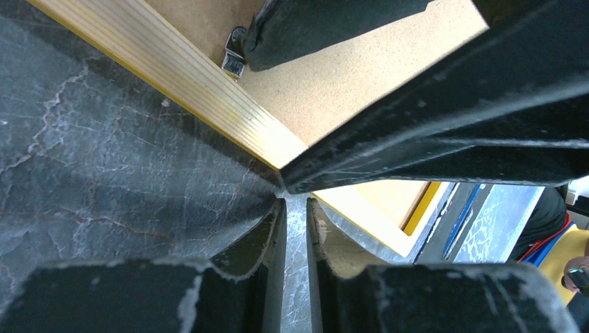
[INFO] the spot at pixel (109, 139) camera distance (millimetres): 93
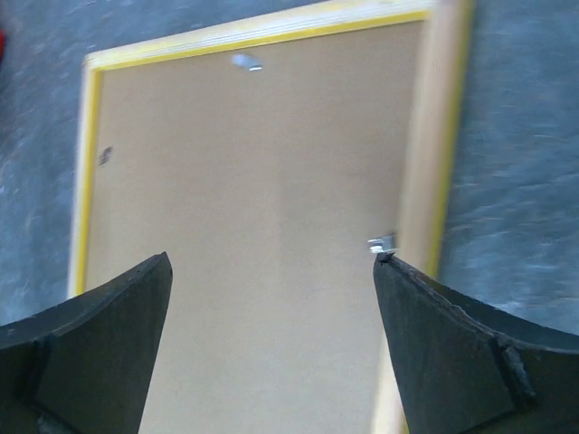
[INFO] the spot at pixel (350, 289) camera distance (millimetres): 230
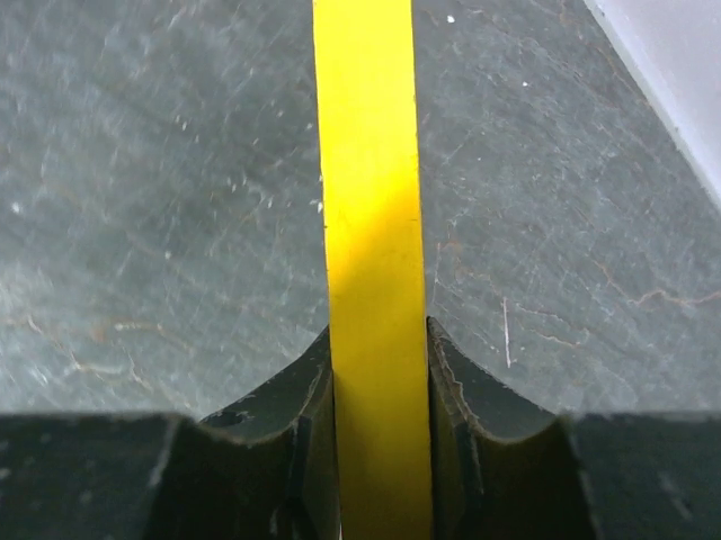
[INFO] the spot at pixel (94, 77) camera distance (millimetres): 379
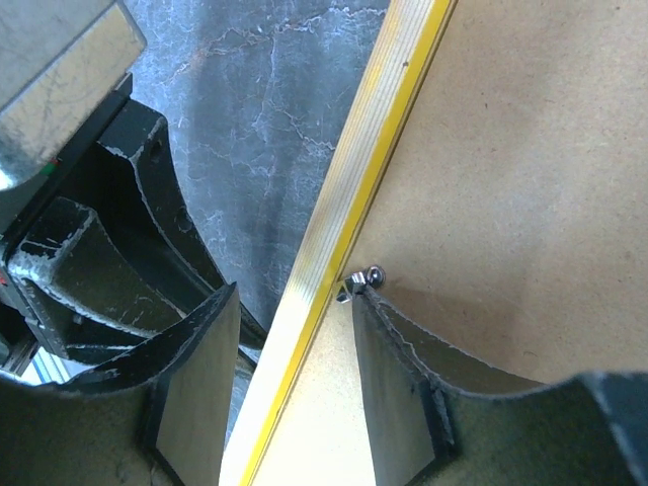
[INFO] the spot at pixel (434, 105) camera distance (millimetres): 129
